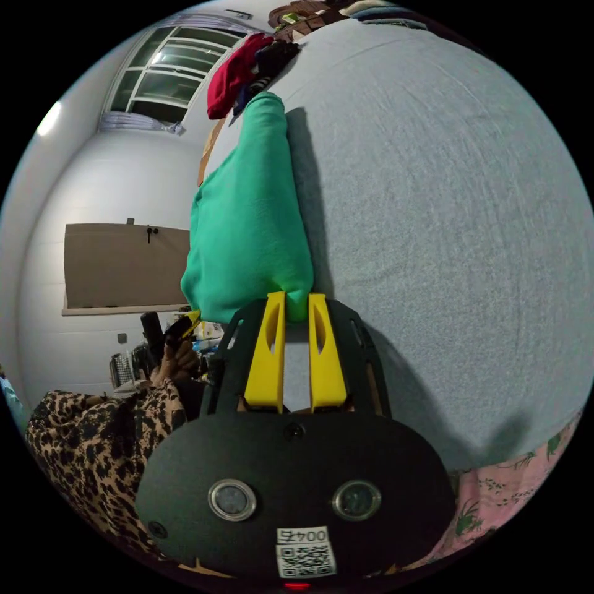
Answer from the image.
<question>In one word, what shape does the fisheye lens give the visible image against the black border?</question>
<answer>Circular</answer>
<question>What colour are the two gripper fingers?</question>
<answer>Bright yellow</answer>
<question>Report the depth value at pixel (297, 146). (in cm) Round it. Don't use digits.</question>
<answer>twenty centimetres</answer>
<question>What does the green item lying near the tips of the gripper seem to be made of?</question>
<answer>It seems to be made of soft fabric.</answer>
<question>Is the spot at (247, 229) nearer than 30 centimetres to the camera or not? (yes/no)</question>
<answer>yes</answer>
